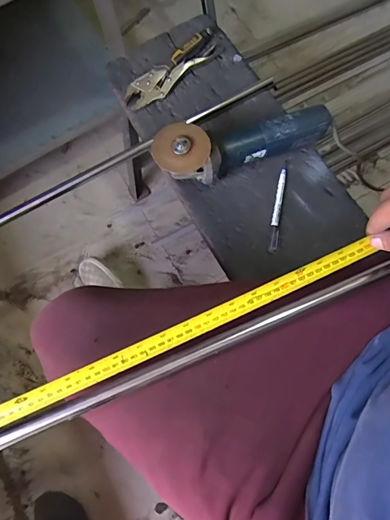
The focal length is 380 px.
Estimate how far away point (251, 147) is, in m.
0.599
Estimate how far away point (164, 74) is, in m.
0.717
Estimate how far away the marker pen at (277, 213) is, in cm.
65.0
